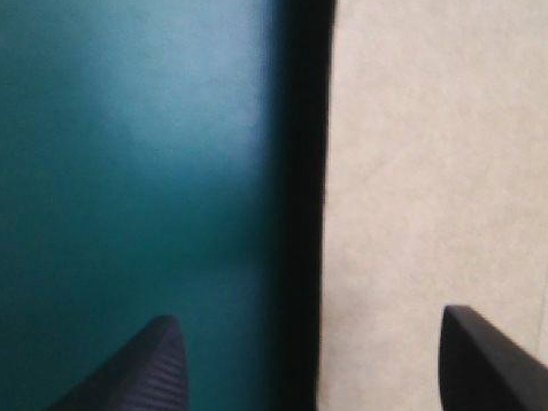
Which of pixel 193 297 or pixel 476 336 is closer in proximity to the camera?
pixel 476 336

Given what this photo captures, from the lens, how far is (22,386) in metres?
0.153

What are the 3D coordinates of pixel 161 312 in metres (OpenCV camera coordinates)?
(-0.031, 0.030, 0.160)

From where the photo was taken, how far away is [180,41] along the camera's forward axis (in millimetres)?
142

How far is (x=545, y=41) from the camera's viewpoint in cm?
17.5

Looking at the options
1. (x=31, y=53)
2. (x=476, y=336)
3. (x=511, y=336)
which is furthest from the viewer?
(x=511, y=336)

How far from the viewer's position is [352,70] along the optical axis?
0.154m

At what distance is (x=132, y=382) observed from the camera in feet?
0.297

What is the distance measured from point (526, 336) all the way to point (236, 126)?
0.133 metres

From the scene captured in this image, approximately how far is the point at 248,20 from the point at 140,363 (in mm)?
90

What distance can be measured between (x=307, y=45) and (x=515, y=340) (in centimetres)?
13.0

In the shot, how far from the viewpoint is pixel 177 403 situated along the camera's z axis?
0.112 m

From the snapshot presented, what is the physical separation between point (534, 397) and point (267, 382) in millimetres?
108

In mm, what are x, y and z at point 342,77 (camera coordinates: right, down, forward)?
(19, -35, 153)

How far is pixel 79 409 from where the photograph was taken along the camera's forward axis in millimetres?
84

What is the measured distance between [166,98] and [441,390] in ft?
0.310

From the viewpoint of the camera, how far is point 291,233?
16.4 centimetres

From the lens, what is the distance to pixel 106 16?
0.136 meters

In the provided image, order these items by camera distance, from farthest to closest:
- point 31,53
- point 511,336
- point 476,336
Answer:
1. point 511,336
2. point 31,53
3. point 476,336

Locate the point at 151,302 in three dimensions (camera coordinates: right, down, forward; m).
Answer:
(-0.034, 0.027, 0.158)

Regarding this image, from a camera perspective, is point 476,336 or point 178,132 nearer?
point 476,336

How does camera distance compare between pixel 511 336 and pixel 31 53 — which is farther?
pixel 511 336

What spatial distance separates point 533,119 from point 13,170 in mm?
152
